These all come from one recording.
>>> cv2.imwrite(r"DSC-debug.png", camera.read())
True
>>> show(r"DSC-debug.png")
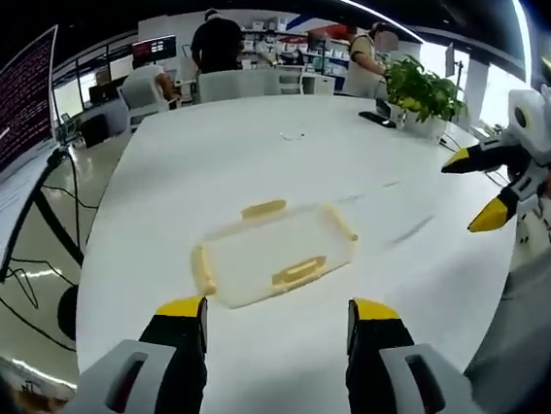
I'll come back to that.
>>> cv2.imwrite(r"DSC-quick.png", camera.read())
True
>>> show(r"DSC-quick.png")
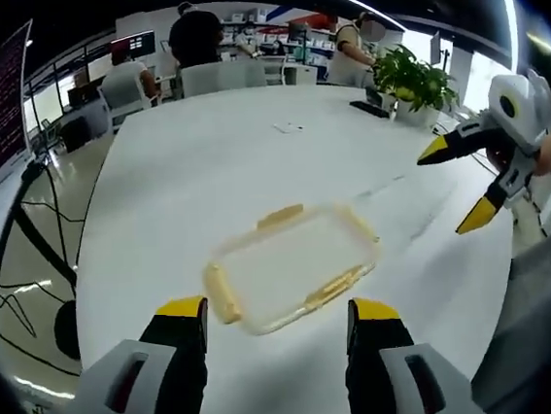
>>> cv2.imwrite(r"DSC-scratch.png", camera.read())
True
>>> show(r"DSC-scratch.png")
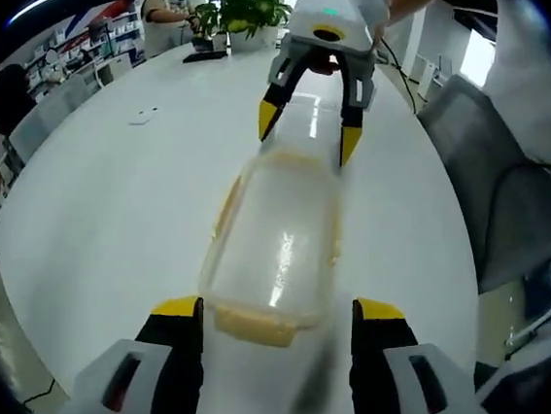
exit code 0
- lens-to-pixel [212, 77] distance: 441 mm.
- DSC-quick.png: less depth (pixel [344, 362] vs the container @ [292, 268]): Pixel [344, 362].
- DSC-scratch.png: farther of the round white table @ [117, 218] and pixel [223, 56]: Pixel [223, 56].
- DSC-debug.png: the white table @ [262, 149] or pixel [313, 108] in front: The white table @ [262, 149].
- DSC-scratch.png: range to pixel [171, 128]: 294 mm.
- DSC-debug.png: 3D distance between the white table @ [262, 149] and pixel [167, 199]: 239 mm.
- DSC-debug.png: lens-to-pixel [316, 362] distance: 144 mm.
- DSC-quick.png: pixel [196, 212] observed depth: 267 mm.
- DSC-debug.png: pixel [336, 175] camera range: 375 mm.
